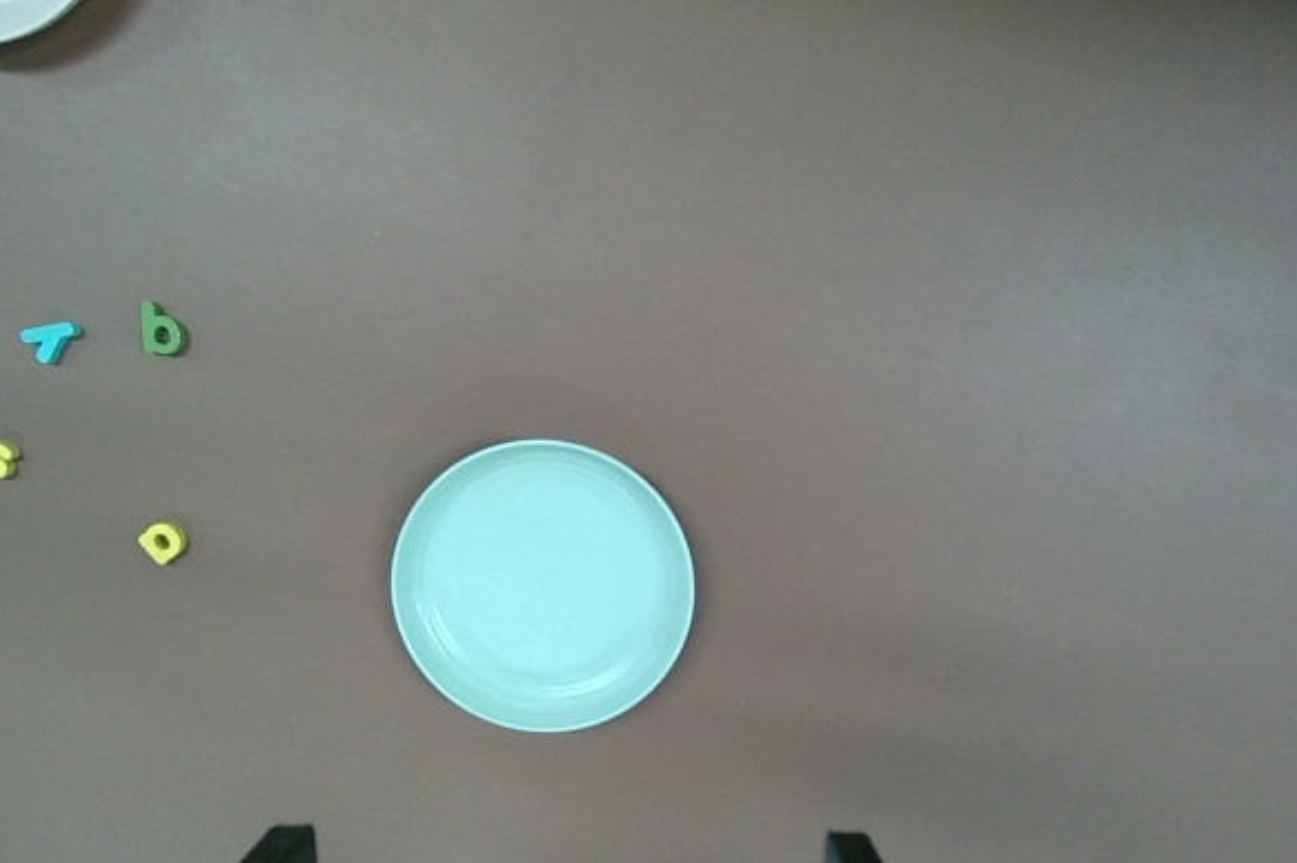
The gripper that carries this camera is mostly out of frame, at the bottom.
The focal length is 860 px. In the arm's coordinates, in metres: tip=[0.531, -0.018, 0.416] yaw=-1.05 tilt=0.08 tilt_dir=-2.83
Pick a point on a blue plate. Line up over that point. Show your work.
Blue plate: pixel (543, 568)
Spot straight below the gripper: (622, 507)
Gap right in the picture ≈ -0.053 m
Gap up in the picture ≈ -0.041 m
Picture right, in the arm's axes = (cos(yaw), sin(yaw)) = (cos(-1.05), sin(-1.05)) = (0.498, -0.867)
Picture up, in the arm's axes = (-sin(yaw), cos(yaw)) = (0.867, 0.498)
Move = gap right × picture right + gap up × picture up = -0.053 × (0.498, -0.867) + (-0.041) × (0.867, 0.498) = (-0.062, 0.026) m
Target = tip + move = (0.531, -0.018) + (-0.062, 0.026) = (0.469, 0.008) m
Distance to move = √((-0.062)² + 0.026²) = 0.067 m
Lined up before the move (within 0.02 m)? 0.067 ≥ 0.02, so no
